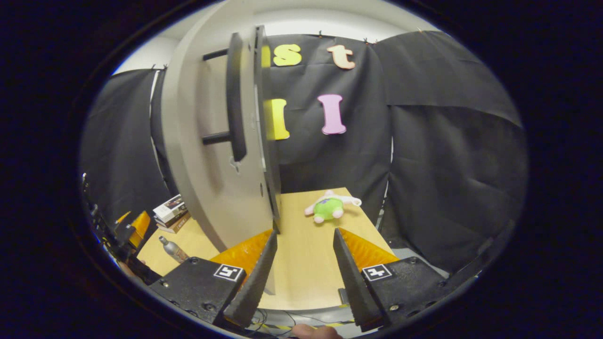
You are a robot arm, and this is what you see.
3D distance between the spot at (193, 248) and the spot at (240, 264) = 750 mm
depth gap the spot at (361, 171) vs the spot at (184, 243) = 490 mm
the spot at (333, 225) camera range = 635 mm
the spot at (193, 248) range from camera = 514 mm
